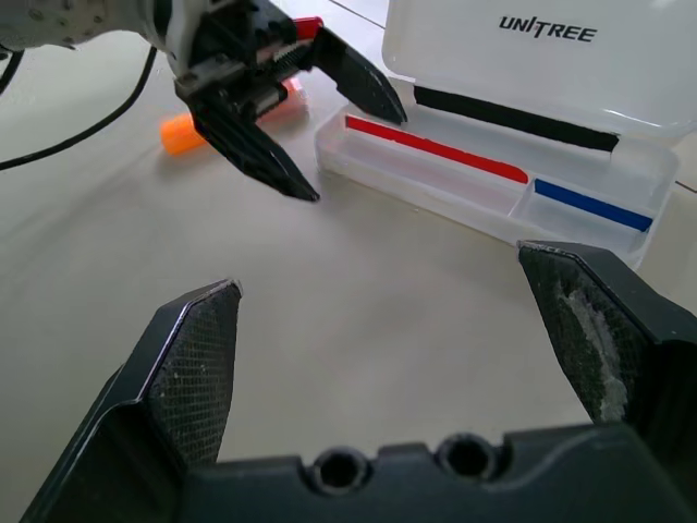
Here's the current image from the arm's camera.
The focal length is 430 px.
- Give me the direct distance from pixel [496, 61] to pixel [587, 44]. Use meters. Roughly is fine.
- 0.05 meters.
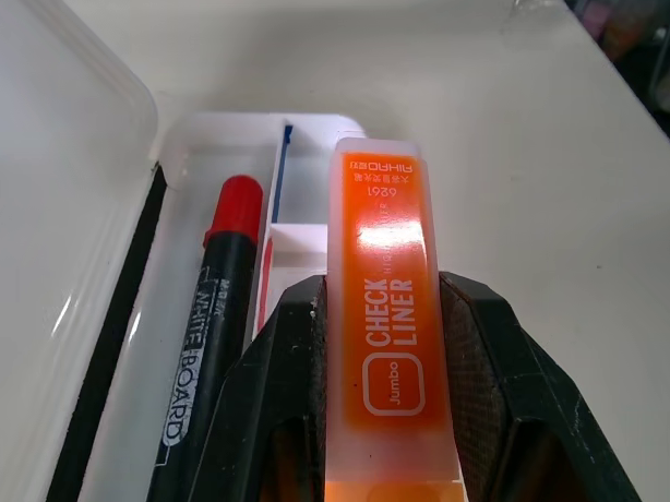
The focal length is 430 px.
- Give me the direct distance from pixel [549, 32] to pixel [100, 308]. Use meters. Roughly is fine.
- 0.30 meters.
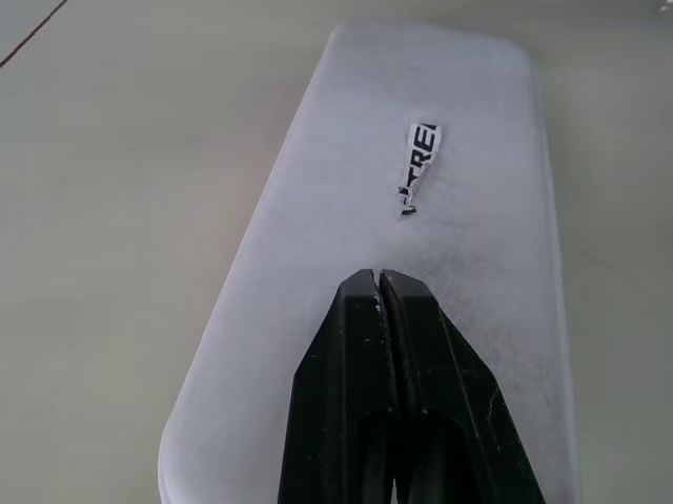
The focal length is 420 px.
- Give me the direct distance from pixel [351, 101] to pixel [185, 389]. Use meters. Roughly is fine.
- 0.10 meters.
